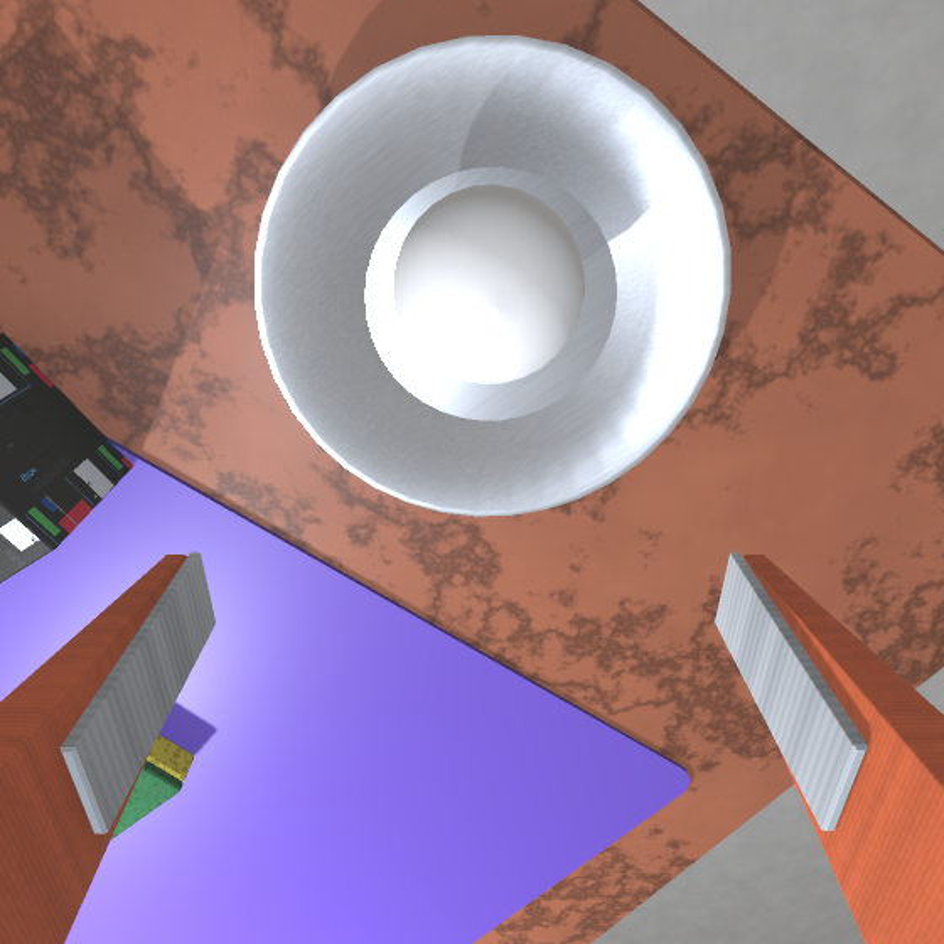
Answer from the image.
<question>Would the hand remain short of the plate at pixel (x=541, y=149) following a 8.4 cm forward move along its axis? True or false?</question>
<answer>true</answer>
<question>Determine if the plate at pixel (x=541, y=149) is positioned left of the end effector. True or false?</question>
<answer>false</answer>
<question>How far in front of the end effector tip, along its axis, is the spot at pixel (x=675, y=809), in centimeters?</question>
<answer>Estimated 20.0 cm.</answer>
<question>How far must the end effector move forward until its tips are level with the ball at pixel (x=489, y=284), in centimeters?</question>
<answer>The ball at pixel (x=489, y=284) is 12.1 cm ahead.</answer>
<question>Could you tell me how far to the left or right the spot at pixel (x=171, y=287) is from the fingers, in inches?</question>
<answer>4.7 in to the left, approximately.</answer>
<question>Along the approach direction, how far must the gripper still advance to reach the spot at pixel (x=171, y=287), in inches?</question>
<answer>7.5 in forward.</answer>
